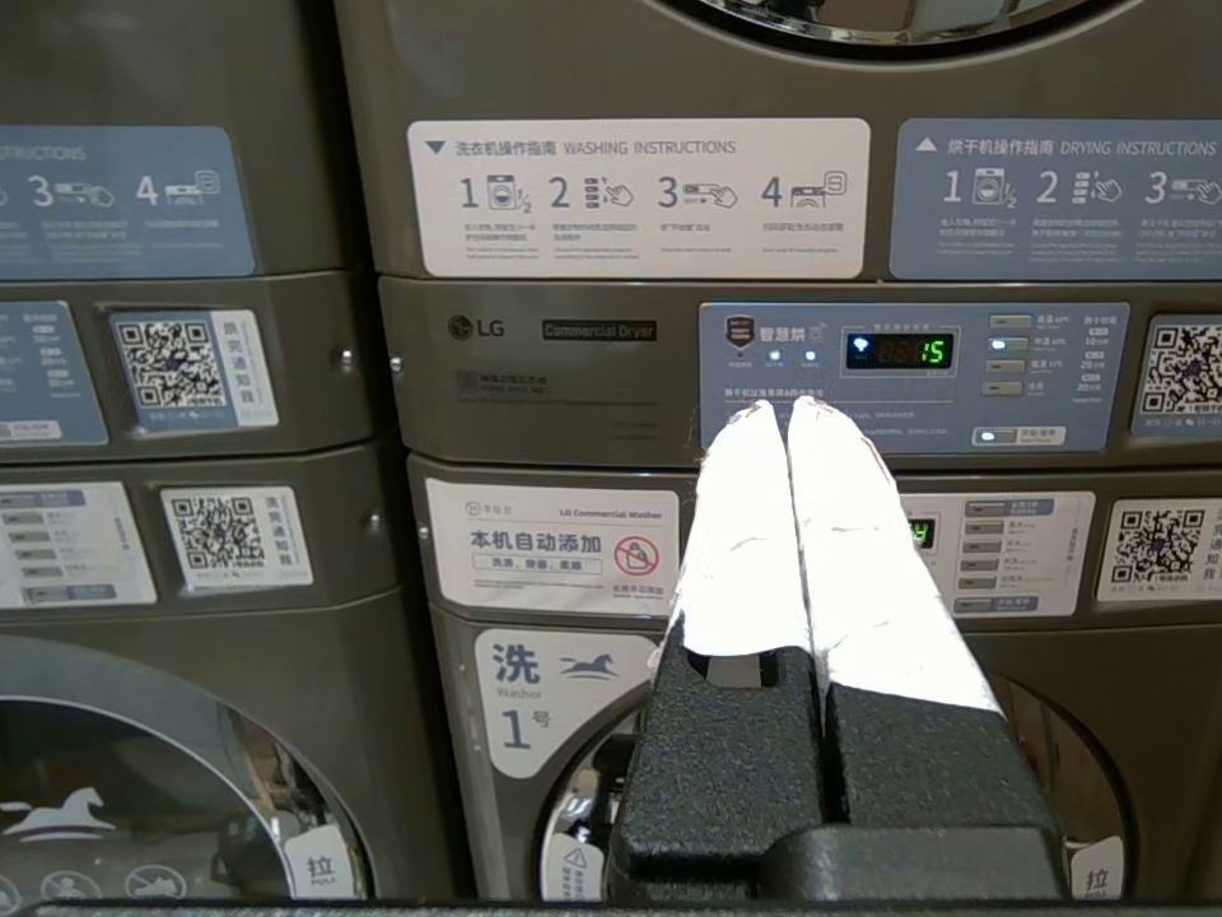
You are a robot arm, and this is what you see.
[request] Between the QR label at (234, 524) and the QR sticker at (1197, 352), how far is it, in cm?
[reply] 71
